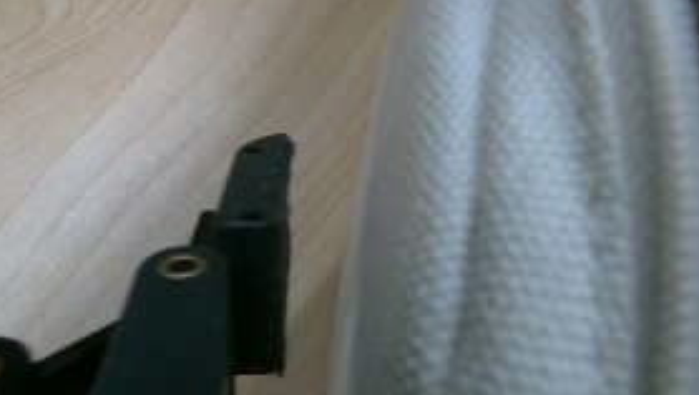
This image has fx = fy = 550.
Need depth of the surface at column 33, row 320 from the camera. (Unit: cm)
about 11.2cm

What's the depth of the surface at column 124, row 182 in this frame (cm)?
about 13.3cm

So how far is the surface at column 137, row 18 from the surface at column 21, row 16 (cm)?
about 3.1cm

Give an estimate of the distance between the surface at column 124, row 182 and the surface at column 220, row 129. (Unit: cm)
about 3.0cm

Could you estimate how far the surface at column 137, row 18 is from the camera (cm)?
about 16.0cm

